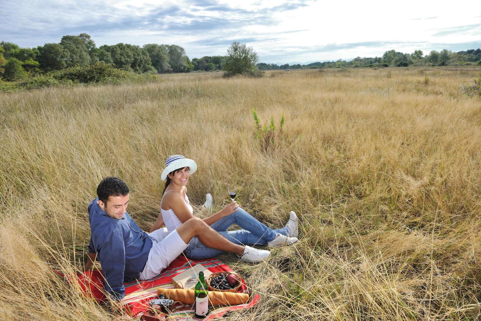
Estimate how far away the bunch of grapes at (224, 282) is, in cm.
233.2
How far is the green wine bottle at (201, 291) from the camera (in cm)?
200.8
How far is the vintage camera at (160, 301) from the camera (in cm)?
207.0
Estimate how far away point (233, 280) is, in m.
2.35
